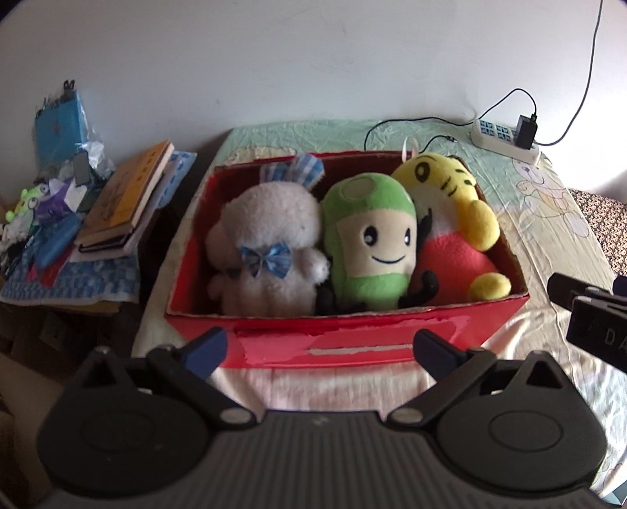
<question>Quick sanity check: the point at (405, 95) more than 40in out from the camera?</question>
<answer>no</answer>
<question>What's the distance from my viewpoint to the point at (497, 73) (inches)?</question>
<answer>I'd estimate 19.2in.</answer>
<question>I need to know which is nearer the camera, the point at (544, 426) or the point at (439, 320).</question>
<answer>Looks like the point at (544, 426).</answer>
<question>Is the point at (96, 403) at a shallower depth than the point at (201, 75)?</question>
<answer>yes</answer>
<question>How far is the point at (217, 411) from me, looking through this camera (inches)?</question>
<answer>2.4in.</answer>
